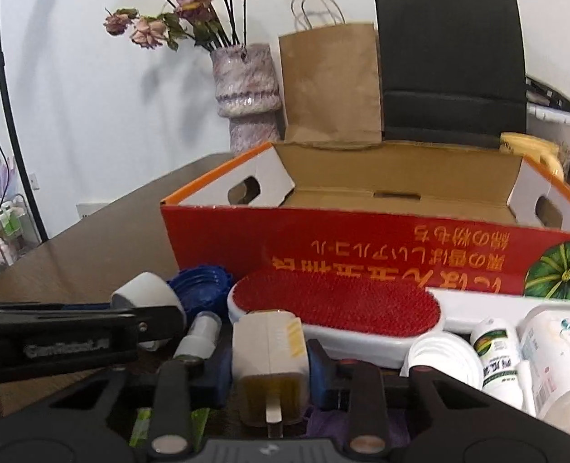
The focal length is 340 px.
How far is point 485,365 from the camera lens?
13.3 cm

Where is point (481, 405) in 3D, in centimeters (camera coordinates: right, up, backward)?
(4.9, -4.1, -6.4)

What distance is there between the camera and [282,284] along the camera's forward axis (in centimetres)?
21.3

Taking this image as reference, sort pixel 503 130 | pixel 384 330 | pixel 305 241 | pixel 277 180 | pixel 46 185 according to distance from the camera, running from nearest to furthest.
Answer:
pixel 384 330
pixel 305 241
pixel 277 180
pixel 503 130
pixel 46 185

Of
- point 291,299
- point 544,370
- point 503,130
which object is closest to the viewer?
point 544,370

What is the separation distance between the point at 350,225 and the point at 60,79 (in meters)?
1.29

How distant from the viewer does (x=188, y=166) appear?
2.349 ft

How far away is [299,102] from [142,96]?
1.638 feet

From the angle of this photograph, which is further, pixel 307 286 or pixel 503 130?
pixel 503 130

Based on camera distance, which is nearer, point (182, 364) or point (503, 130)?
point (182, 364)

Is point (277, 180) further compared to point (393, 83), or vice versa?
point (393, 83)

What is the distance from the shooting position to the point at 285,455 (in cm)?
5.0

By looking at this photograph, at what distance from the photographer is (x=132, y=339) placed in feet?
0.39

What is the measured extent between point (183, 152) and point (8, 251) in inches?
50.15

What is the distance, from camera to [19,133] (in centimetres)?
121.0

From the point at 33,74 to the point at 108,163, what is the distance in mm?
616

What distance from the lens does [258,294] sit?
0.673ft

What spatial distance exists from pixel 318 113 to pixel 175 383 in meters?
0.62

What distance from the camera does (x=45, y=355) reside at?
8.3 centimetres

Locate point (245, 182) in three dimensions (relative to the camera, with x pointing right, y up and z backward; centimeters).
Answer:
(-4.4, 5.6, -37.5)

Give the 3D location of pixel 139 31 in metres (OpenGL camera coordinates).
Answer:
(-0.270, 0.393, -0.522)

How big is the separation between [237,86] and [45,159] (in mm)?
1119

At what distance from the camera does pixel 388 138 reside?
558 mm
